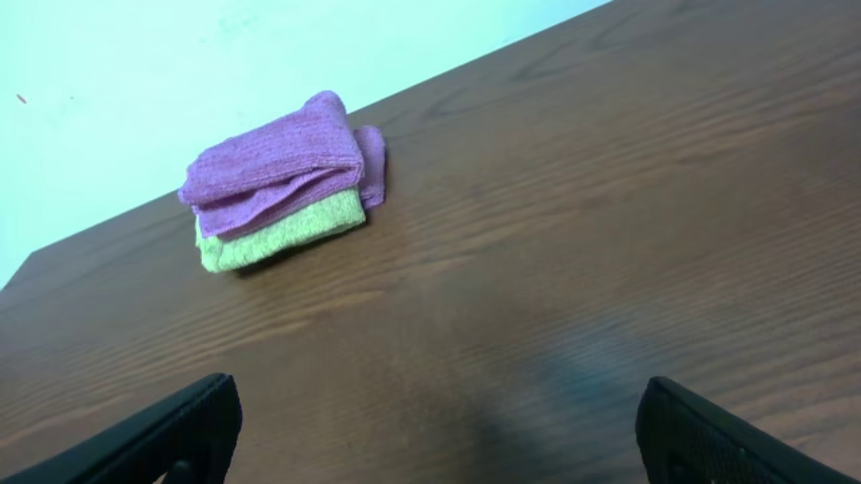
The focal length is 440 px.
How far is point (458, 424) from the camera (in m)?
0.239
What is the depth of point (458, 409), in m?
0.245
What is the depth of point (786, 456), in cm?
6.2
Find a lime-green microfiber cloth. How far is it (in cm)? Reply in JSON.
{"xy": [332, 214], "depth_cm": 37.6}
